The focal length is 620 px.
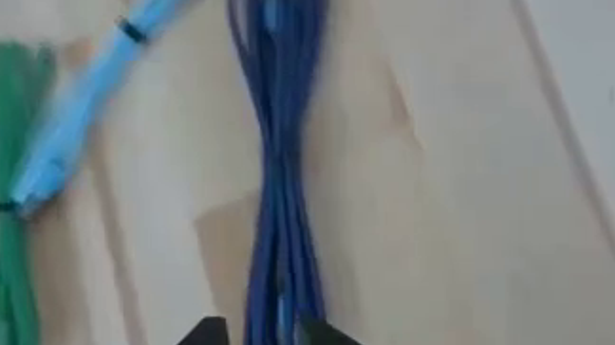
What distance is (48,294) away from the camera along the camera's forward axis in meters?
0.263

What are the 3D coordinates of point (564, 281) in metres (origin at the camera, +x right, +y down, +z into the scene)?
(0.074, 0.033, 0.193)

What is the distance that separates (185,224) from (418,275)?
9.2 cm

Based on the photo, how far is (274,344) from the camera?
0.219m

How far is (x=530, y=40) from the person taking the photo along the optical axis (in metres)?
0.208

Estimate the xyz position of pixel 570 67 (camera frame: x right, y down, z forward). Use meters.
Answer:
(0.077, -0.030, 0.203)

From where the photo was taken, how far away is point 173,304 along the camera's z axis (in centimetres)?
23.9

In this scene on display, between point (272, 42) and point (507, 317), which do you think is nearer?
point (507, 317)

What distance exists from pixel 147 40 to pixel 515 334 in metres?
0.181

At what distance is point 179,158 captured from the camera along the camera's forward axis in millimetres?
248

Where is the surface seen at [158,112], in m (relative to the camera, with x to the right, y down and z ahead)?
(-0.062, -0.025, 0.255)

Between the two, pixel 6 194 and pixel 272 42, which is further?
pixel 6 194

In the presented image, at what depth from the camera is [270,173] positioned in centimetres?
22.7

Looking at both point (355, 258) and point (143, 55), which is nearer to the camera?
point (355, 258)

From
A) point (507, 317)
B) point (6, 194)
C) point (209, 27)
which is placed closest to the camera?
point (507, 317)

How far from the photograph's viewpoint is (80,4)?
0.280m

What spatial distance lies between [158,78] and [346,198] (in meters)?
0.097

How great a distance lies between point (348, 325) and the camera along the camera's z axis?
213 mm

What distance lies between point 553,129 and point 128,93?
16.3 centimetres

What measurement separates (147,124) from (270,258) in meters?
0.082

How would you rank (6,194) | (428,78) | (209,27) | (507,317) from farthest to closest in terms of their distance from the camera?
1. (6,194)
2. (209,27)
3. (428,78)
4. (507,317)

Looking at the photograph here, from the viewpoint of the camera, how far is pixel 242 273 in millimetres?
230
